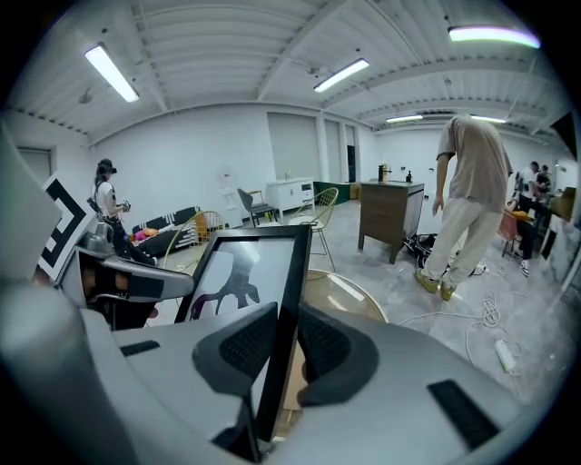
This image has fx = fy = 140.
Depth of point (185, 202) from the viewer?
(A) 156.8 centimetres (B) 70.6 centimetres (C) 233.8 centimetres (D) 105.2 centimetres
C
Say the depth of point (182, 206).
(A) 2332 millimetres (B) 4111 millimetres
A
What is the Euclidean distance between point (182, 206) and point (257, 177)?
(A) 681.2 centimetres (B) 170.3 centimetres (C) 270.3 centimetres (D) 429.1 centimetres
B
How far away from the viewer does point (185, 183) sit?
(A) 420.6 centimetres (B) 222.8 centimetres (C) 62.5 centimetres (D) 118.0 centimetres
B
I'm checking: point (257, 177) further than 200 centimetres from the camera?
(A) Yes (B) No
A
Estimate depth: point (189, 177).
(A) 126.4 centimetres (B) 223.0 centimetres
B
